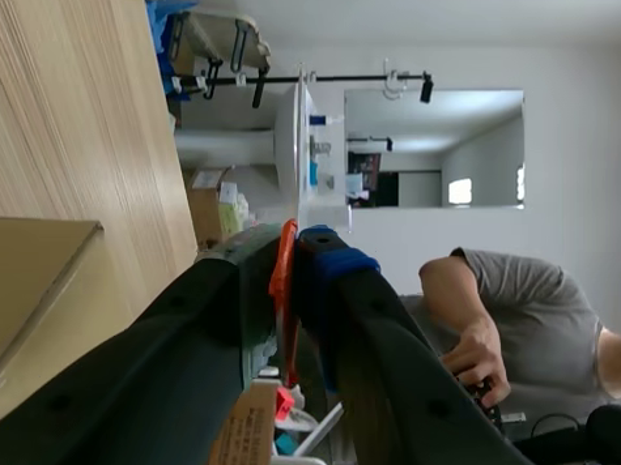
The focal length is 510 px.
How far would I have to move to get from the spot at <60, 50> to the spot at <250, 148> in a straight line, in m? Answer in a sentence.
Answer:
They're about 1.95 meters apart.
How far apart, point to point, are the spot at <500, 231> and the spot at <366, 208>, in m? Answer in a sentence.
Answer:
The distance is about 0.65 meters.
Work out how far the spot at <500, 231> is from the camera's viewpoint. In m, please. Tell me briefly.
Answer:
2.41 meters, roughly.
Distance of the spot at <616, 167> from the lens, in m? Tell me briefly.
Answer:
Looks like 2.31 meters.
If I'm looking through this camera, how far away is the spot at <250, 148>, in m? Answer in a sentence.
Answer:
I'd say 2.26 meters.
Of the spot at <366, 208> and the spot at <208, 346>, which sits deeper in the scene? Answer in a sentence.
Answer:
That's the spot at <366, 208>.
